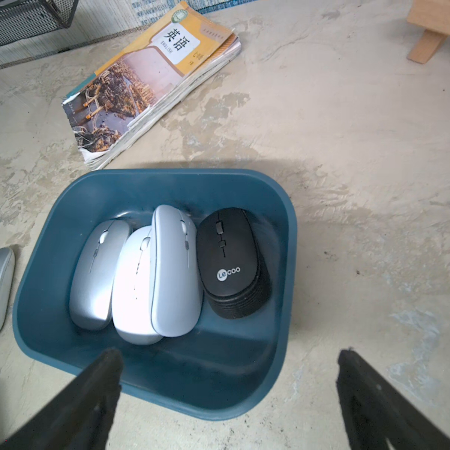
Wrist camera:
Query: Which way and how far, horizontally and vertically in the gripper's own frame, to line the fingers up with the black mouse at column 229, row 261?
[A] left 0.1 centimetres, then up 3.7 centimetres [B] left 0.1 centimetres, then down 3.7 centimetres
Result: [B] left 0.1 centimetres, then down 3.7 centimetres
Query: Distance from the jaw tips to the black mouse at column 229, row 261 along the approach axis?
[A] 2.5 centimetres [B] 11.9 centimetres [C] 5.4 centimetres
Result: [B] 11.9 centimetres
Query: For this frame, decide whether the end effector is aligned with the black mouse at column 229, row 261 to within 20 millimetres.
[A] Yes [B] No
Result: [B] No
